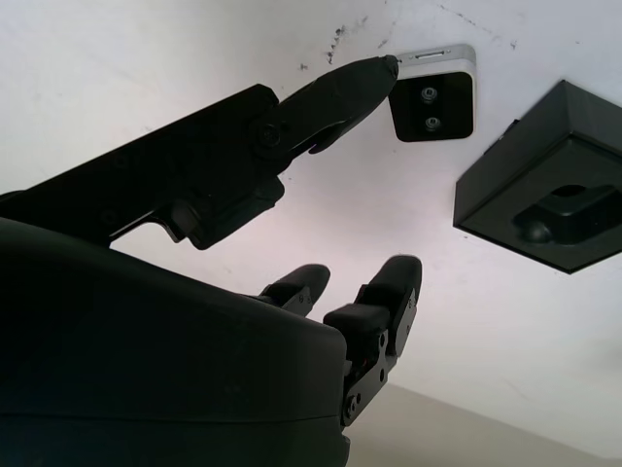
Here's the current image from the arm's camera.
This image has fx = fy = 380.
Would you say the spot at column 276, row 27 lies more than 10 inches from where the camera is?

no

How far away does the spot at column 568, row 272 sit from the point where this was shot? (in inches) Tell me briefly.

I'd say 9.3 inches.

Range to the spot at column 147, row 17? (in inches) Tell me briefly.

Around 8.4 inches.

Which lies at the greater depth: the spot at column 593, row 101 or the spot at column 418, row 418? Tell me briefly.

Looks like the spot at column 418, row 418.

